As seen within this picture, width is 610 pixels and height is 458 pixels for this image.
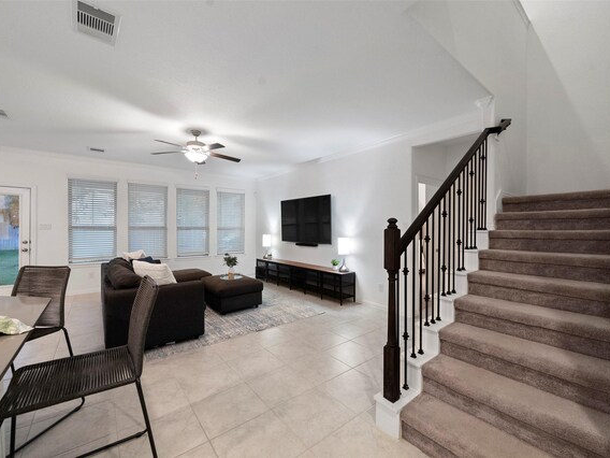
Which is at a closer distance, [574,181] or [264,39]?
[264,39]

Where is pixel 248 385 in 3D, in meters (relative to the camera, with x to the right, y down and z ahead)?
(-0.47, 1.33, 2.31)

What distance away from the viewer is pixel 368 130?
13.3 feet

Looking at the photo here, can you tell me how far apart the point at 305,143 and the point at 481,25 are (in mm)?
2744

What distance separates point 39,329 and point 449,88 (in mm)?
4300

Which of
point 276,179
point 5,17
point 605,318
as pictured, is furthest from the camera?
point 276,179

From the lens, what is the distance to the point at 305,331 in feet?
11.4

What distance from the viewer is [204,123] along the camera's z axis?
3.77 meters

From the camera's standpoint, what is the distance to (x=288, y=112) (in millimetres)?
3442

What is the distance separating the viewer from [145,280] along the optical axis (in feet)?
5.86

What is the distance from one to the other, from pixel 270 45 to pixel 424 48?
1.28 m

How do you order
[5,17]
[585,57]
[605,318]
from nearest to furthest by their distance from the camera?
[605,318] → [5,17] → [585,57]

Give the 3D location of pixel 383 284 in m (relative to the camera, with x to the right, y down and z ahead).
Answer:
(1.31, 0.91, 4.42)

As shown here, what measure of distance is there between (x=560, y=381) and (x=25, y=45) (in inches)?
172

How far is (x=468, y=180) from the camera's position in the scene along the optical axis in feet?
9.60

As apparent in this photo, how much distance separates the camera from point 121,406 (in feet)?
6.85

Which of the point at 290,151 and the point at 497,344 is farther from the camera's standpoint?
the point at 290,151

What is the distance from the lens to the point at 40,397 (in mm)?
1343

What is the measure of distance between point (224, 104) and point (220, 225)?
4.55 m

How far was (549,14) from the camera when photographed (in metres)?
3.60

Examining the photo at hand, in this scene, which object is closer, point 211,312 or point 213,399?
point 213,399

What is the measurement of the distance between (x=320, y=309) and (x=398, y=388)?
8.97ft

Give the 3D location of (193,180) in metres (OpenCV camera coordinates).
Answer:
(-2.76, -1.22, 6.86)
